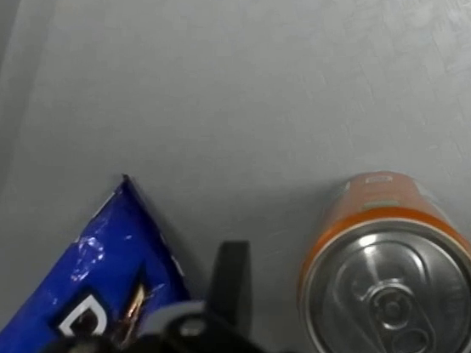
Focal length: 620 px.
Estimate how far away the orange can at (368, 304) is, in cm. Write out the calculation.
Actual size ≈ 5.4 cm
Endpoints: (316, 348), (457, 232)
Apparent size = √((457 − 316)² + (348 − 232)²) = 183 px
Distance = focal length × actual size / apparent size = 620 × 5.4 / 183 = 18.3 cm
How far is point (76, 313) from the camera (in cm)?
26.3
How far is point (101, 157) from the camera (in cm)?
29.0
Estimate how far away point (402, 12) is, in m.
0.266
